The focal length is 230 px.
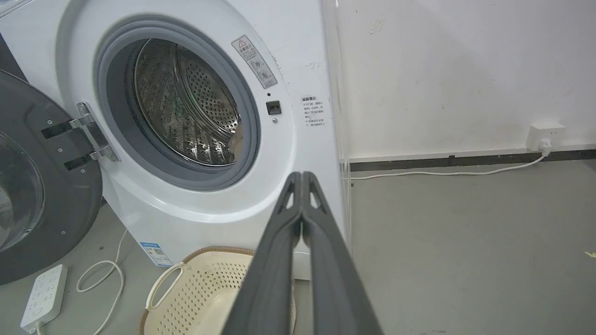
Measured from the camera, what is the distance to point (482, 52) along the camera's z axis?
0.68 m

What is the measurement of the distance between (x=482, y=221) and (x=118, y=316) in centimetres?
109.6

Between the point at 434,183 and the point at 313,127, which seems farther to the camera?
the point at 434,183

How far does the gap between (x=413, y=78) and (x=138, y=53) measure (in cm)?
78.1

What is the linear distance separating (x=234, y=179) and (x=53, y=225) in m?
0.41

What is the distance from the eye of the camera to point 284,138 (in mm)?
399

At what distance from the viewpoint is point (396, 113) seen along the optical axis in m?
0.83

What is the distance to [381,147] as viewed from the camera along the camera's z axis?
916 millimetres

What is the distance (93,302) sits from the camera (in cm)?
68.0

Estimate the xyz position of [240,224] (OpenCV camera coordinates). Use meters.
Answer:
(-0.125, 0.136, 0.517)

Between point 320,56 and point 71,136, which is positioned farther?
point 71,136

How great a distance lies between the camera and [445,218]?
2.295ft

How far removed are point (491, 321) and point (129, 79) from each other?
36.35 inches

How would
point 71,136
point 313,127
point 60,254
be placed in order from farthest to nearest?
point 60,254
point 71,136
point 313,127

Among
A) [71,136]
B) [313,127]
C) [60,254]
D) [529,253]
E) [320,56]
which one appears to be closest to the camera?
[320,56]

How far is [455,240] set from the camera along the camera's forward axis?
63.2cm

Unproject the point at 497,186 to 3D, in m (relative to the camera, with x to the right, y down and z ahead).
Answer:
(0.696, 0.075, 0.759)

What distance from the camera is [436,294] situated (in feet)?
1.72

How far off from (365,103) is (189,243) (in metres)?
0.73

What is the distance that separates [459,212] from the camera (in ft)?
2.32

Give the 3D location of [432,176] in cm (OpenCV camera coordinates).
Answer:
(53.3, 4.4, 87.2)

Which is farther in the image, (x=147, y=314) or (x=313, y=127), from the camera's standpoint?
(x=147, y=314)

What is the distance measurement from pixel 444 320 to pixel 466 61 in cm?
73.7
